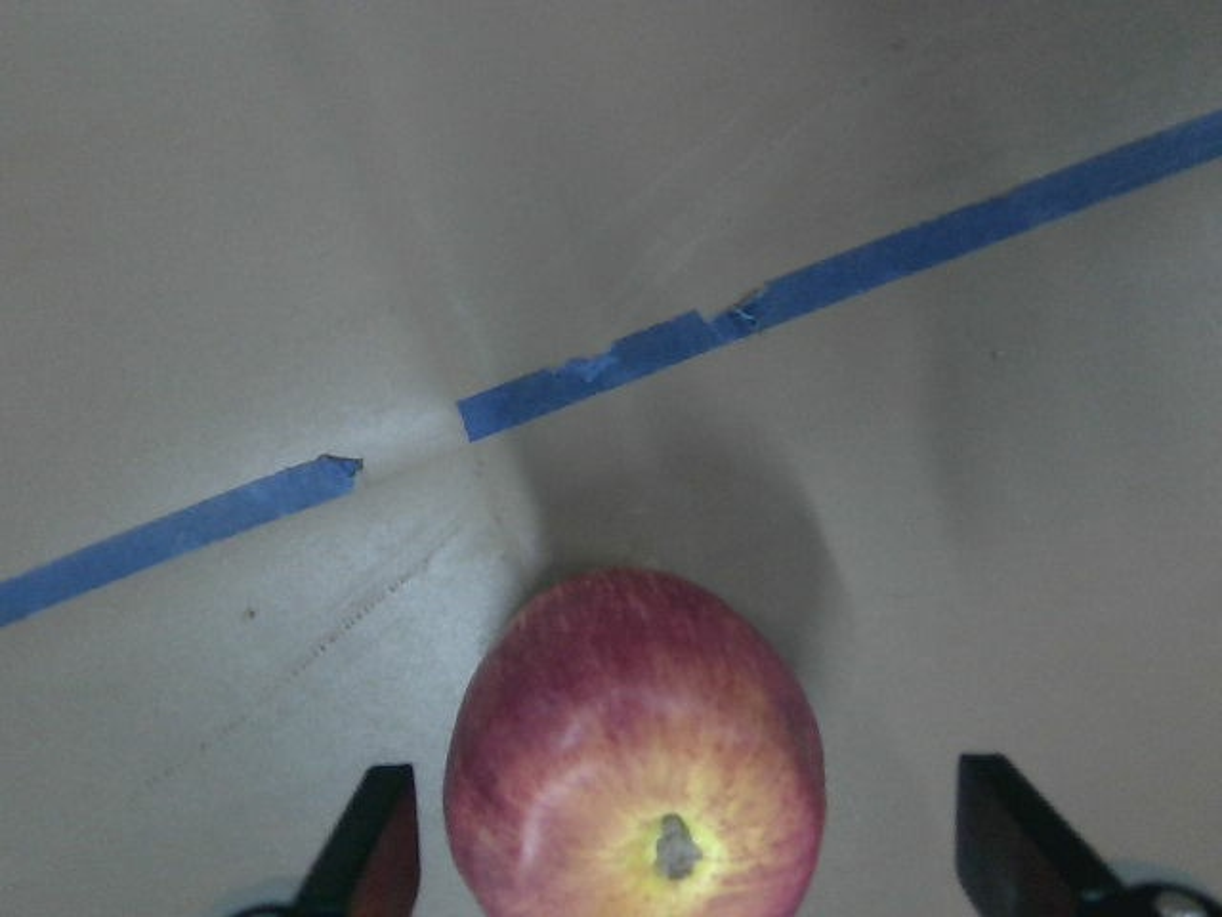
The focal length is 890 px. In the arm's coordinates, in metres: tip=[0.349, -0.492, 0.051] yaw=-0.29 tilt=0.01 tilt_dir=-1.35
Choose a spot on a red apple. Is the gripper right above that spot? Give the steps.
Red apple: at (634, 768)
Spot straight below the gripper: (680, 778)
Offset right in the picture: about -0.008 m
Offset up in the picture: about 0.007 m
Picture right, in the arm's axes = (cos(yaw), sin(yaw)) = (cos(-0.29), sin(-0.29)) = (0.958, -0.286)
Picture up, in the arm's axes = (-sin(yaw), cos(yaw)) = (0.286, 0.958)
Move = offset right * picture right + offset up * picture up = -0.008 * (0.958, -0.286) + 0.007 * (0.286, 0.958) = (-0.006, 0.009) m
Target = tip + move = (0.349, -0.492) + (-0.006, 0.009) = (0.343, -0.483) m
Distance to move = sqrt((-0.006)^2 + 0.009^2) = 0.011 m
Lined up (within 0.02 m)? 0.011 < 0.02, so yes
